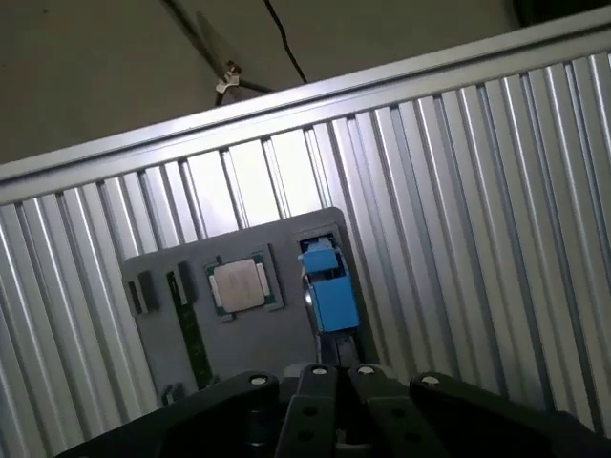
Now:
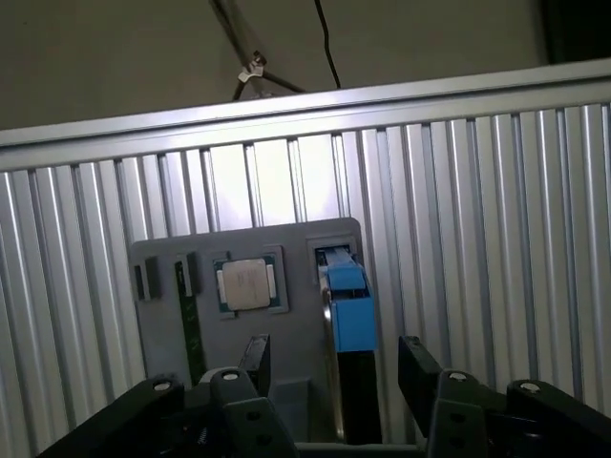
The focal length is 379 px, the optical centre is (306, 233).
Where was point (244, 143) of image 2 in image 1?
[220, 149]
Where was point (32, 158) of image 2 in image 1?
[17, 192]
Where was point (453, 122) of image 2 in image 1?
[421, 101]
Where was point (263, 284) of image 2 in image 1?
[256, 283]
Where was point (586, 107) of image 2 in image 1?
[549, 68]
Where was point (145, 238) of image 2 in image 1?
[136, 254]
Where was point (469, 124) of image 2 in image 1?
[436, 100]
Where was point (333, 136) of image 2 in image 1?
[305, 131]
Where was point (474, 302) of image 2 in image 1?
[466, 274]
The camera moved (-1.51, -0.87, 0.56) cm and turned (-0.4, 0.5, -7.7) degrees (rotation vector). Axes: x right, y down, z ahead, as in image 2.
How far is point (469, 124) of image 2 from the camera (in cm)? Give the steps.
Match in image 1: (436, 100)
Lens distortion: small
With the camera's turn undone = (436, 100) rotated by (0.4, -0.5, 7.7) degrees = (449, 116)
Disparity in x = 449 − 469 = -20 px
Pixels from centre = 449 − 306 = 143 px
Depth = (focal length × move right − pixels from centre × move ahead) ÷ disparity = (379 × (-1.51) − 143 × 0.56) ÷ (-20) = (-572.29 − 80.08) ÷ (-20) = -652.37 ÷ (-20) = 32.6 cm
